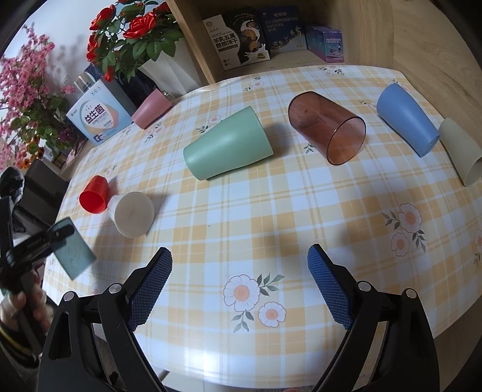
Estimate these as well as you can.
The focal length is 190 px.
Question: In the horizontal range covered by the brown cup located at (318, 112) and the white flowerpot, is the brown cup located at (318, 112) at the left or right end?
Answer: right

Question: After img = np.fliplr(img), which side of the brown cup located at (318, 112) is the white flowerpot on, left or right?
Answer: right

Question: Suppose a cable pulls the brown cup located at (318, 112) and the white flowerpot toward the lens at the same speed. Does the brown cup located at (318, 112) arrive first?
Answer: yes

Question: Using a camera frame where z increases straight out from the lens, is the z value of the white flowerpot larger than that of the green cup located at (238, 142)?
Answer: yes

